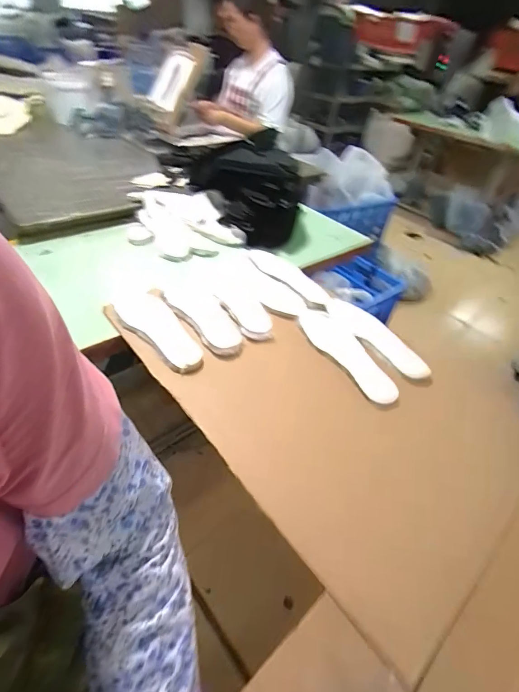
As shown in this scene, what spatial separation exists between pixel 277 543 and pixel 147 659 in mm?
265

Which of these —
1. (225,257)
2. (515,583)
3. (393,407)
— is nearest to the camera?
(515,583)

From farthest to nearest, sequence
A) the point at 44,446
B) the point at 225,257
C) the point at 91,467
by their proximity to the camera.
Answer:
the point at 225,257
the point at 91,467
the point at 44,446

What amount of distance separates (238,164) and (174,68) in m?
0.75

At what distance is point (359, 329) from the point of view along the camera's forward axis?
78.8 cm

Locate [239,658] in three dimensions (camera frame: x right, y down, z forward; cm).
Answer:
(-2.2, 34.6, 39.1)

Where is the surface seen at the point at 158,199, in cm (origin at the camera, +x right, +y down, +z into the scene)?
(-30.3, -44.0, 106.0)

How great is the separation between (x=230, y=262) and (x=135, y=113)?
1.14m

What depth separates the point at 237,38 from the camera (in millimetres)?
1649

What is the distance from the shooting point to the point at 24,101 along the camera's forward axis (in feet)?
6.06

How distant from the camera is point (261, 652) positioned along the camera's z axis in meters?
0.39

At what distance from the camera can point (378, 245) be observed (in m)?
2.07

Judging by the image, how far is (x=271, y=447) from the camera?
671 mm

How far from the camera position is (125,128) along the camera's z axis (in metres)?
1.62

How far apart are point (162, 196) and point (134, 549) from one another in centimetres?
103.9

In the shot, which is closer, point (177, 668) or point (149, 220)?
point (177, 668)

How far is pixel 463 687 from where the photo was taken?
413 millimetres

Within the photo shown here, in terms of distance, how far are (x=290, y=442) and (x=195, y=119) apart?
5.867 ft

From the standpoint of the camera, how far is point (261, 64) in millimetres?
1762

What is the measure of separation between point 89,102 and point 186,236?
1.25 meters

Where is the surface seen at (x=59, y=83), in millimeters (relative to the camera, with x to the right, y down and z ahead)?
(-1021, -1337, 1805)

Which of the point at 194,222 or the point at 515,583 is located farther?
the point at 194,222
